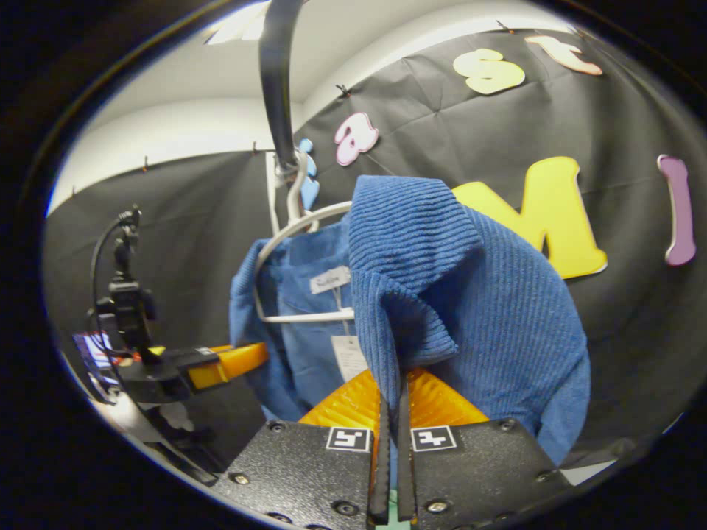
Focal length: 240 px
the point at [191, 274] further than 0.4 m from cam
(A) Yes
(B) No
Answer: A
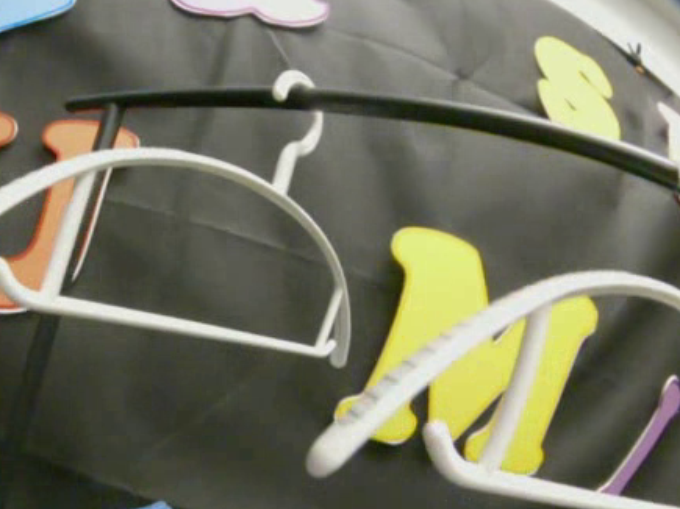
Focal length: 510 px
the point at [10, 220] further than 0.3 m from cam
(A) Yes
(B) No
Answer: A
